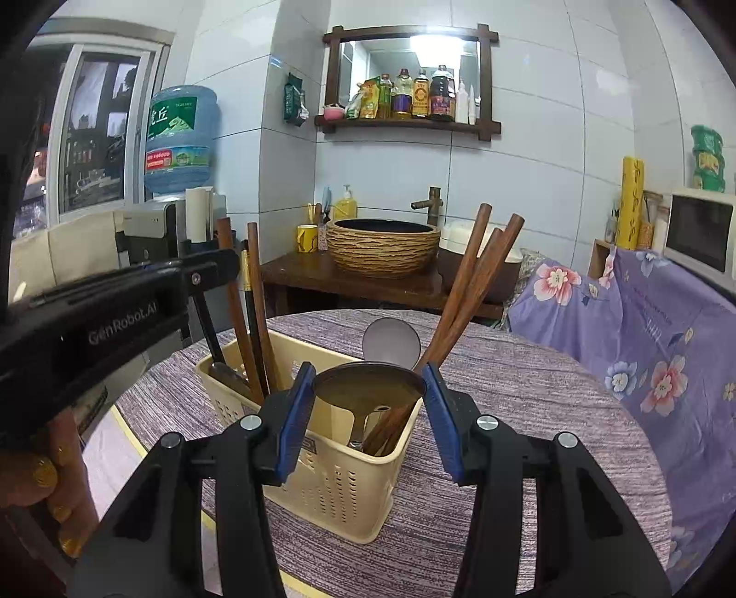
1. Under 100 mm from the camera, the surface at (x=195, y=429)?
No.
2. What is the Euclidean distance between the surface at (x=403, y=156) and the surface at (x=318, y=288)? Roughly is fine. Use a full sentence.
The distance from the surface at (x=403, y=156) to the surface at (x=318, y=288) is 664 mm.
3. the depth at the surface at (x=468, y=197)? Roughly is fine. Use a full sentence.
Along the camera's viewing axis, the surface at (x=468, y=197) is 1044 mm out.
4. Would you say the surface at (x=403, y=156) sits under 2000 mm away from the camera?
Yes.
5. Tell me the distance between the surface at (x=195, y=429) and the surface at (x=504, y=274). Roughly is fine. Use a full sentence.
Measured in 3D, the distance from the surface at (x=195, y=429) to the surface at (x=504, y=274) is 706 mm.
